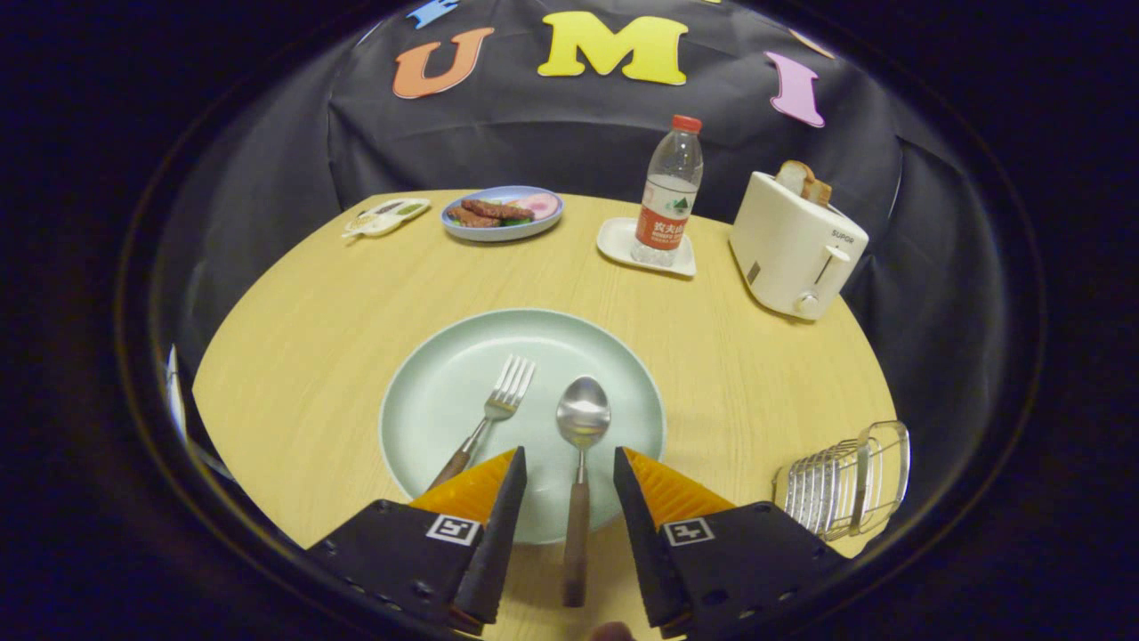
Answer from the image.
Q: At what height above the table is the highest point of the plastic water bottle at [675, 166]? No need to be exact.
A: ~8 in
